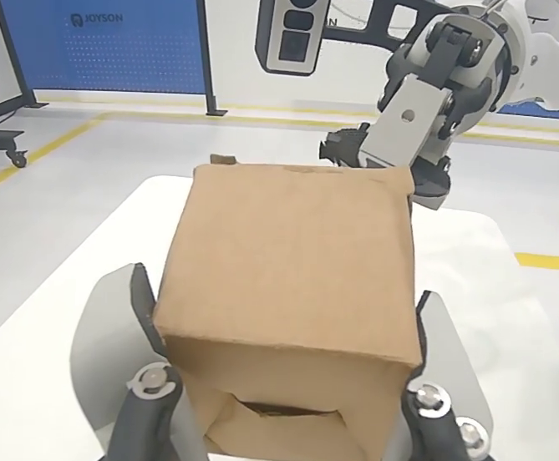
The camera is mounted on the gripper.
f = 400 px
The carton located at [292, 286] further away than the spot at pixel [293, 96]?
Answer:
No
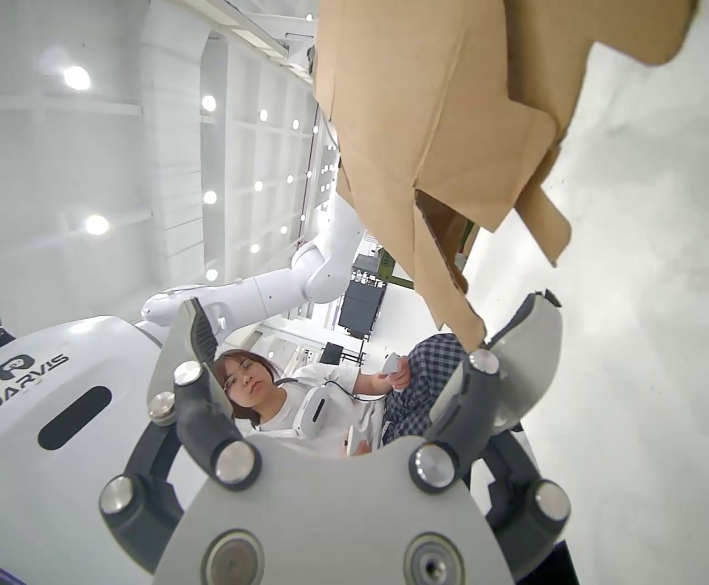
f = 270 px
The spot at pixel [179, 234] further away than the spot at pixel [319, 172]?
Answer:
No
